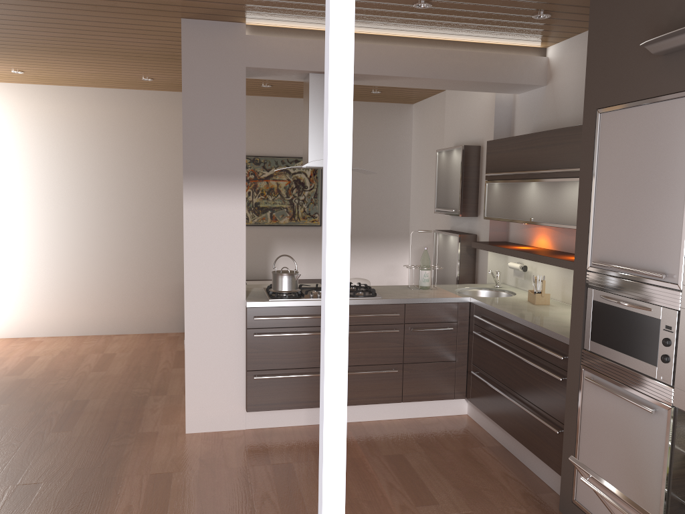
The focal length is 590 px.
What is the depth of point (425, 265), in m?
4.53
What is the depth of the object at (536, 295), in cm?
407.4
